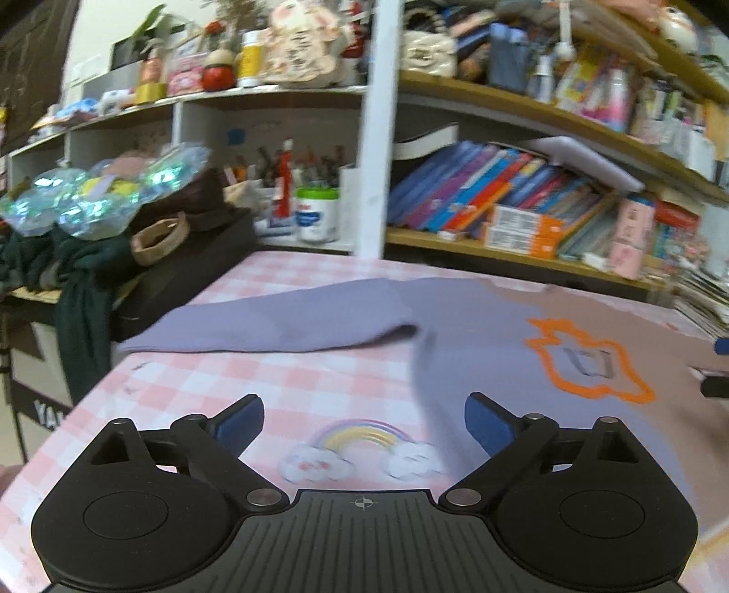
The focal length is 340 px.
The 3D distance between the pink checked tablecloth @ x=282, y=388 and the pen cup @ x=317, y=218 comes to 0.43 metres.
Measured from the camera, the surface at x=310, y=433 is 0.21 metres away.
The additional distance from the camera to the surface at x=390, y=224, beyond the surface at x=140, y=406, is 0.43 metres.
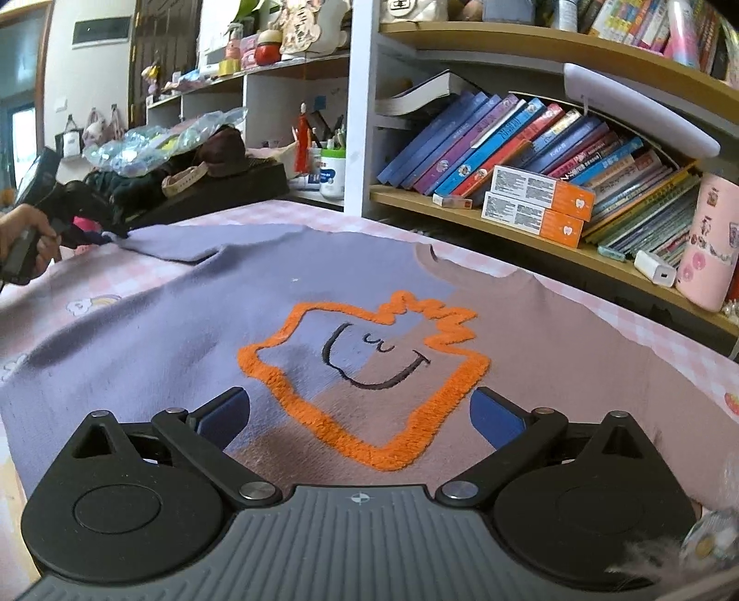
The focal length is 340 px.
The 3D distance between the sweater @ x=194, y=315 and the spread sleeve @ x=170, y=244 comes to 0.21 metres.
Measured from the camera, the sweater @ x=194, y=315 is 0.25 metres away.
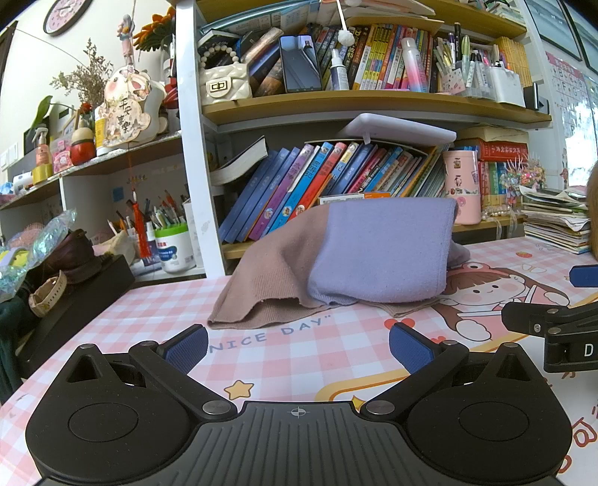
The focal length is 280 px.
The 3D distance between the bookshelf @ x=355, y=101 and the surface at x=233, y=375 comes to 0.53 metres.
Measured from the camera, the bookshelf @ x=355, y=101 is 0.50 metres away.
